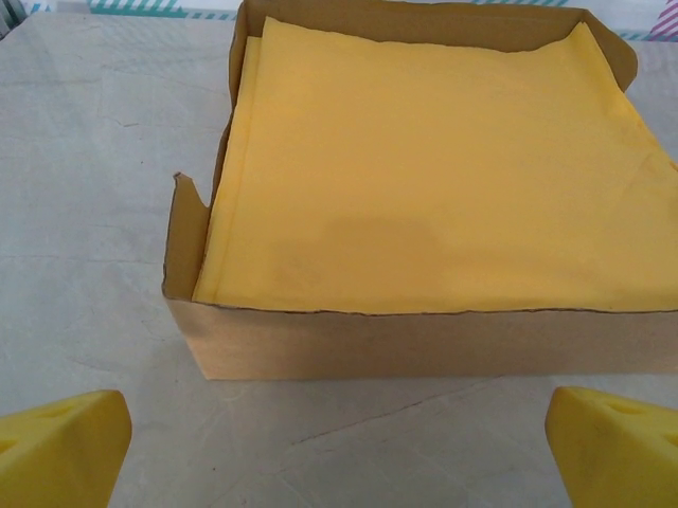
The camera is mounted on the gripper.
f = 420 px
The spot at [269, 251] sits 16.0 centimetres from the camera.
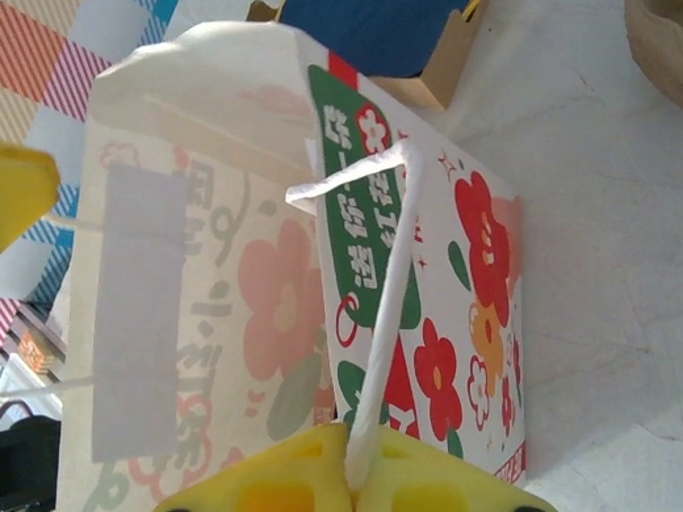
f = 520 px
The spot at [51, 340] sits 66.3 centimetres from the camera.
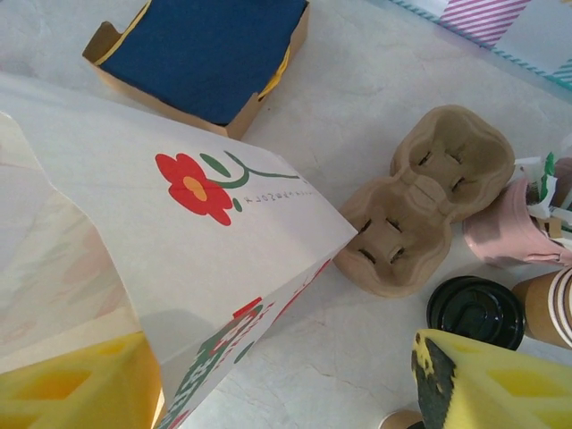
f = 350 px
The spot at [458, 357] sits 7.2 centimetres from the camera.
